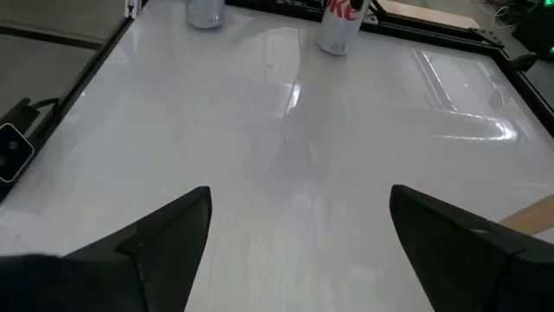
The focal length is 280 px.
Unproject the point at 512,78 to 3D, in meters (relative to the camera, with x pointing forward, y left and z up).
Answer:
(0.553, -0.464, 0.153)

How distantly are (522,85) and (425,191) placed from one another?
1.267ft

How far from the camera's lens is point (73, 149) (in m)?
0.30

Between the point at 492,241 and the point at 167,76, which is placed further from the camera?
the point at 167,76

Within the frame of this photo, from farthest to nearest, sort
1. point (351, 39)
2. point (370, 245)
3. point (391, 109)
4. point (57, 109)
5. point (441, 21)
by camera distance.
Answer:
point (441, 21) > point (351, 39) > point (391, 109) > point (57, 109) > point (370, 245)

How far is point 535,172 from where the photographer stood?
40.1cm

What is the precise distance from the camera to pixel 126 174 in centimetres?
29.0

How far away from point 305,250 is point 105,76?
1.102 feet

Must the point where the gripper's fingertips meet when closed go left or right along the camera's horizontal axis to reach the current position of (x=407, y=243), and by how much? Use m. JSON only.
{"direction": "right", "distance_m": 0.034}

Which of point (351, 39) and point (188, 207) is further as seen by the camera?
point (351, 39)

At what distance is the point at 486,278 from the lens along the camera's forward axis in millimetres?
64

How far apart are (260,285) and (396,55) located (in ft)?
1.59

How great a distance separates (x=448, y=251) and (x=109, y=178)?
299 millimetres

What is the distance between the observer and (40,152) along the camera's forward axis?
287mm

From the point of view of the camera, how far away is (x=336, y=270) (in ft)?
0.87

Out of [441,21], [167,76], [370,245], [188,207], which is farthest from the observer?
[441,21]

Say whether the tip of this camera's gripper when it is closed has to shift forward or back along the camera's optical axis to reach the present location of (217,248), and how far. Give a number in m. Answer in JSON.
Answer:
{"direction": "forward", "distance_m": 0.150}

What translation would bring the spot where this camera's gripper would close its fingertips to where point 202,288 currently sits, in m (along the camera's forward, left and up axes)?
(0.127, 0.073, -0.092)

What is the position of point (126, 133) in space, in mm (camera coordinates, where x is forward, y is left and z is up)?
(321, 171, 26)

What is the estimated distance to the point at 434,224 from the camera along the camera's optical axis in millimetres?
81

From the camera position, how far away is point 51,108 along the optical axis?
0.32 m

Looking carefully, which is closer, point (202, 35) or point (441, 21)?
point (202, 35)

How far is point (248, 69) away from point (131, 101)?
17.1cm

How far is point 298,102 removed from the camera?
404mm

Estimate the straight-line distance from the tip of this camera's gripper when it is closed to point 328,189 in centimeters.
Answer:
21.9

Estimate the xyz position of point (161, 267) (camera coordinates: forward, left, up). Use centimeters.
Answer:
(7.1, 2.9, -2.8)

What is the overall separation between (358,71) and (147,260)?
479 mm
